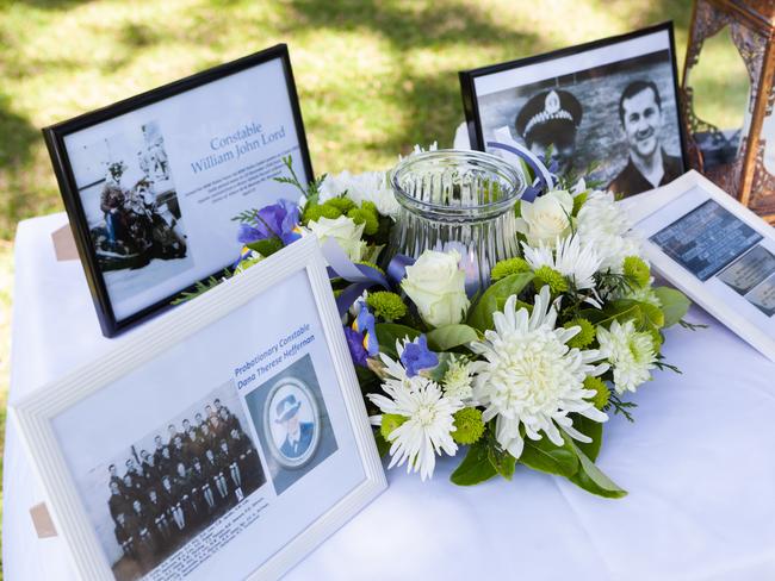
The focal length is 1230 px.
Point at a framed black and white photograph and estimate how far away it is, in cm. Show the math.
Location: (177, 179)
Edges: (86, 274), (289, 57)
Apparent span = √((289 − 86)² + (274 − 57)²) = 297 px
True span ≈ 32.1 cm
Distance from the camera = focal length × true span ÷ apparent span = 1230 × 32.1 ÷ 297 = 132.9 cm
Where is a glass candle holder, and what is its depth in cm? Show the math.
Location: (457, 210)
Edges: (390, 179), (515, 236)
Apparent span = √((515 − 390)² + (236 − 179)²) = 137 px
True span ≈ 13.2 cm
Distance from the camera = focal length × true span ÷ apparent span = 1230 × 13.2 ÷ 137 = 118.5 cm
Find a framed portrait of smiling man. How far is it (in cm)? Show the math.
Location: (587, 108)
Edges: (463, 99), (677, 116)
Apparent span = √((677 − 463)² + (116 − 99)²) = 215 px
True span ≈ 26.7 cm
Distance from the camera = focal length × true span ÷ apparent span = 1230 × 26.7 ÷ 215 = 152.7 cm
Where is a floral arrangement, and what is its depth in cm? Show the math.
Location: (489, 338)
Edges: (242, 242), (646, 381)
Apparent span = √((646 − 242)² + (381 − 242)²) = 427 px
True span ≈ 39.4 cm
Distance from the camera = focal length × true span ÷ apparent span = 1230 × 39.4 ÷ 427 = 113.5 cm
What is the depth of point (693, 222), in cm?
136.4
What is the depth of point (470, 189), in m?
1.216
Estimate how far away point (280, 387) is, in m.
1.064
